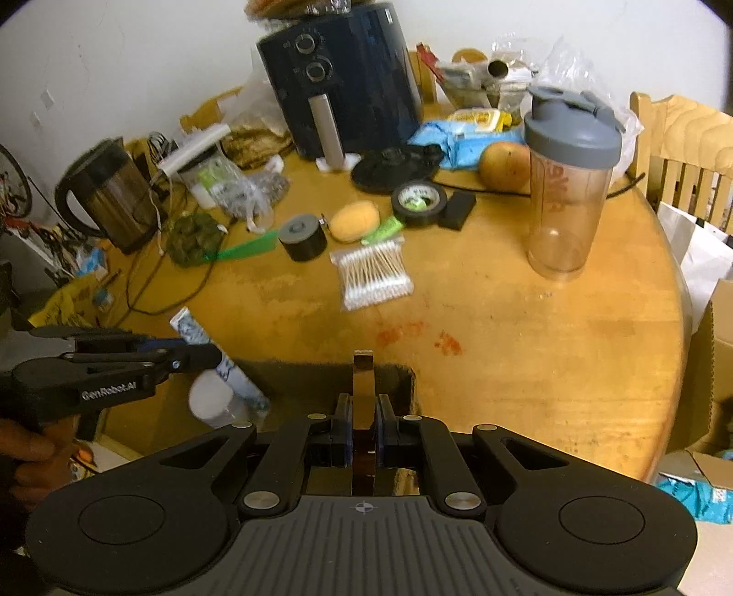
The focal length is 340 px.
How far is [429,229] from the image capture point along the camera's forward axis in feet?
1.113

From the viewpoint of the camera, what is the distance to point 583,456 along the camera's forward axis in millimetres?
172

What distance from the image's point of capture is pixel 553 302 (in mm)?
244

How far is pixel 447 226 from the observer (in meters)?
0.328

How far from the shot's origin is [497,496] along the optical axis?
0.064 m

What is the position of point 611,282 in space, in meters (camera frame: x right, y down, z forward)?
(0.203, -0.029, 0.233)

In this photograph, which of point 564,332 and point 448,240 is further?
point 448,240

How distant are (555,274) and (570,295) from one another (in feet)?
0.074

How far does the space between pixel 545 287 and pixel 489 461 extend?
226 millimetres

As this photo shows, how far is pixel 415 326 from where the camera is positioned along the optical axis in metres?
0.277

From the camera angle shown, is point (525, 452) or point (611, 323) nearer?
point (525, 452)

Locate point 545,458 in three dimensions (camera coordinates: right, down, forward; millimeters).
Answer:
(41, 32, 67)

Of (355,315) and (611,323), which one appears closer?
(611,323)

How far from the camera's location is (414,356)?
0.260 metres

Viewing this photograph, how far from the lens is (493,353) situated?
238 millimetres

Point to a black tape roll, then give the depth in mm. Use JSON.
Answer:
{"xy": [418, 202], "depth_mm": 339}

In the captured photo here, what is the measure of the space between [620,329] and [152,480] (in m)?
0.282

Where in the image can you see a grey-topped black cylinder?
(303, 235)

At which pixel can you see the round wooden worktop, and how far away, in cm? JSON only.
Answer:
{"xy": [527, 321], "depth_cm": 24.3}

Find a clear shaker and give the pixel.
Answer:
(568, 184)

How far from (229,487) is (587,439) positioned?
0.210 meters
